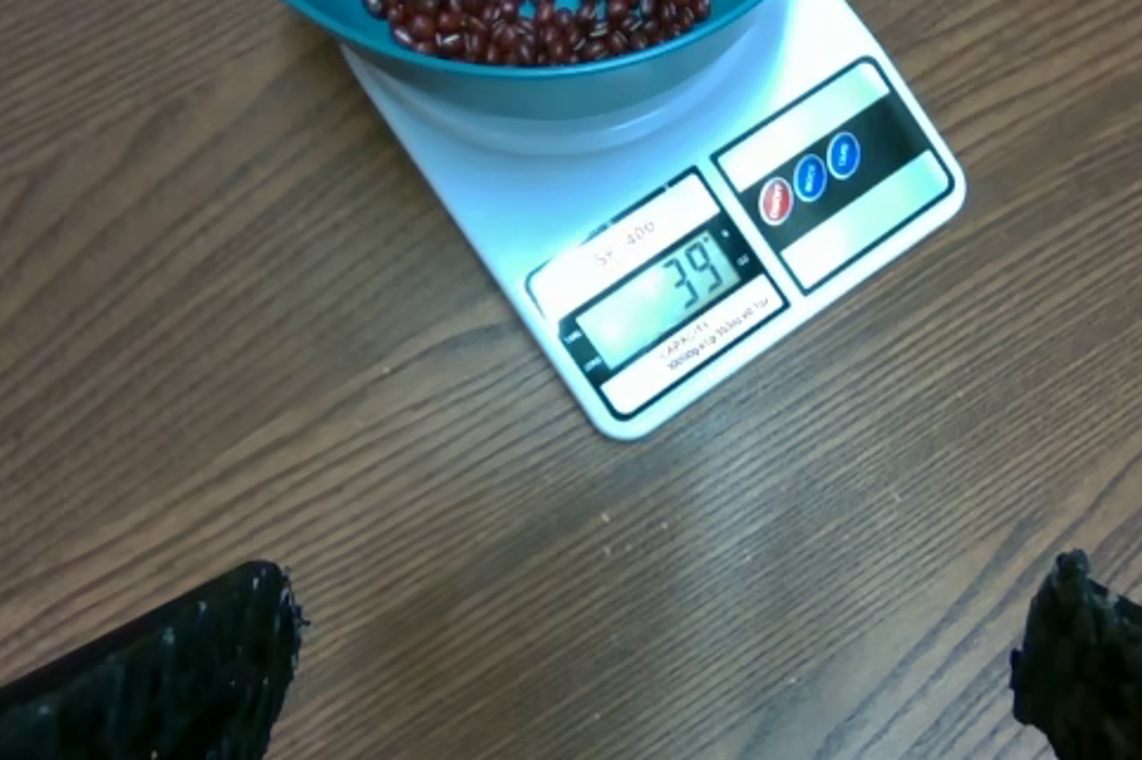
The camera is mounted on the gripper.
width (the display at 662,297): 20mm.
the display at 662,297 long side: 51mm.
